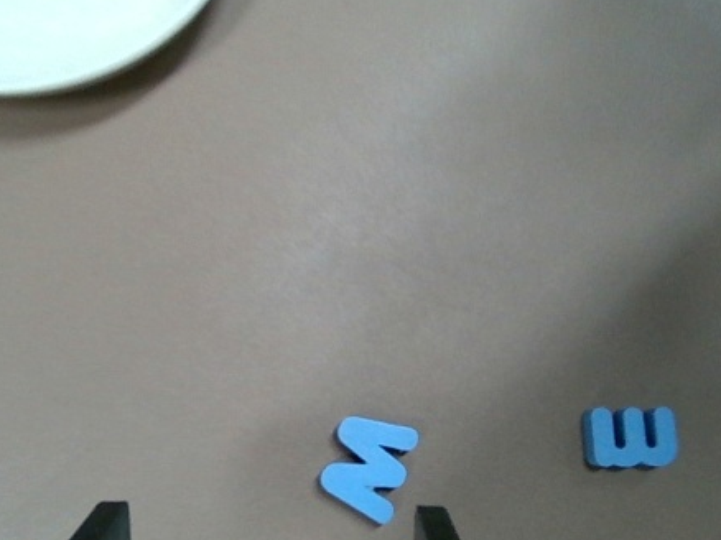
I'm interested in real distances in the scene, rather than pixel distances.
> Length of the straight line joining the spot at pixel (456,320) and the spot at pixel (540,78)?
126 mm
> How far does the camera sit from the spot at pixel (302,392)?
257 mm
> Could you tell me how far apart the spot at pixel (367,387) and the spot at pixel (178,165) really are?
125 mm
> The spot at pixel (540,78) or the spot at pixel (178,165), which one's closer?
the spot at pixel (178,165)
